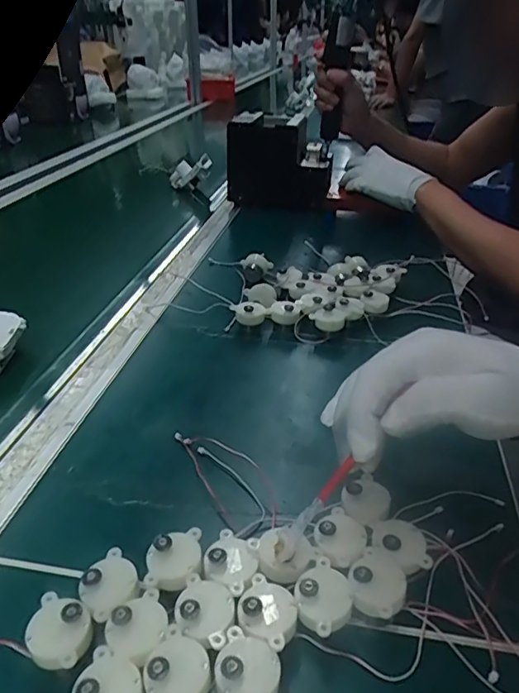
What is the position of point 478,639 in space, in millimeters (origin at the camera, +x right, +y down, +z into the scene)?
(122, 164, 300)

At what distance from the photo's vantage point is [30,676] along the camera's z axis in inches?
11.15

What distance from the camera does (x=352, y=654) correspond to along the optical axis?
0.294m

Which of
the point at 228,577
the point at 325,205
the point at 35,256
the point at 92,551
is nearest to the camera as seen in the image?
the point at 228,577

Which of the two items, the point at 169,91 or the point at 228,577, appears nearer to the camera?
the point at 228,577

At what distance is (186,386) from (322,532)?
222 millimetres

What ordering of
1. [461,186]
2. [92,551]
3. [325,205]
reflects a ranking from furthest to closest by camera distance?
[461,186]
[325,205]
[92,551]

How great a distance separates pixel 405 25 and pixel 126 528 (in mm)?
2048

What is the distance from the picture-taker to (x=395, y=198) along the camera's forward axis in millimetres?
817

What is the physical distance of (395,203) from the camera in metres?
0.822

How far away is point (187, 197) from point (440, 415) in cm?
88.3

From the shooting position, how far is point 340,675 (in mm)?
286

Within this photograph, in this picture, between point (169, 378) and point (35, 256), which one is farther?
point (35, 256)

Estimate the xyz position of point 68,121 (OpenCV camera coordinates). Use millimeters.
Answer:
(-581, -682, 1628)

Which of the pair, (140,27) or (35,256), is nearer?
(35,256)

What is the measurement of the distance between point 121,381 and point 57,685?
27.2 cm

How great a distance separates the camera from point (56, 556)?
1.148 ft

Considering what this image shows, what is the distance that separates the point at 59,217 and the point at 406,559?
153.2cm

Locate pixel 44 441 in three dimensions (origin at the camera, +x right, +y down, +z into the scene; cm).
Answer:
(-17.7, 7.8, 44.0)

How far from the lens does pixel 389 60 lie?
2.194 m

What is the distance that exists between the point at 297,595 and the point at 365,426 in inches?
4.03

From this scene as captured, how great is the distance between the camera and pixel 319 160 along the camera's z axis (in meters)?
0.931

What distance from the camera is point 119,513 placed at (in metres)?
0.378
